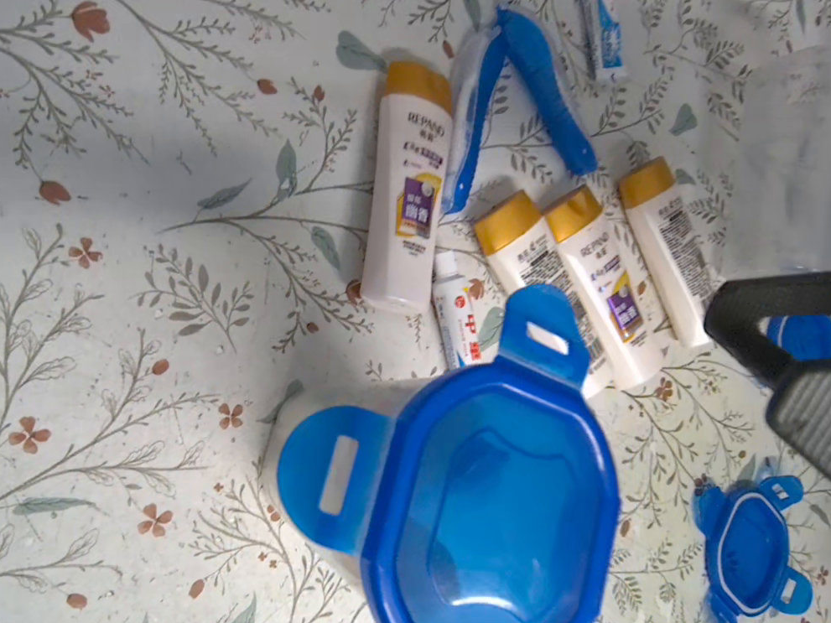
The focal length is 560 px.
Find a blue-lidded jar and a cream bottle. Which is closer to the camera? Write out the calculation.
Blue-lidded jar: at (467, 496), depth: about 14.5 cm
Cream bottle: at (417, 101), depth: about 28.5 cm
Comparison: 14.5 < 28.5
Answer: blue-lidded jar
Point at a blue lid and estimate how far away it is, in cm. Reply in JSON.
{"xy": [752, 577], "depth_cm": 41.7}
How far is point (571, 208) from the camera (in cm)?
33.0
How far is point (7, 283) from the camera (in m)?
0.23
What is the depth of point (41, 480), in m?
0.23
